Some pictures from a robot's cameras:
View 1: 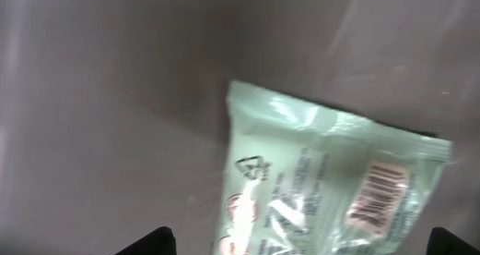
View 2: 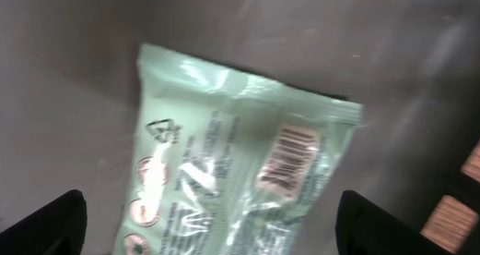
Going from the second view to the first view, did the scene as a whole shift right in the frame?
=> yes
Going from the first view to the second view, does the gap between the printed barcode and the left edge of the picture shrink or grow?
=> shrink
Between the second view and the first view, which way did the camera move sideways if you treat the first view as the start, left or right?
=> right
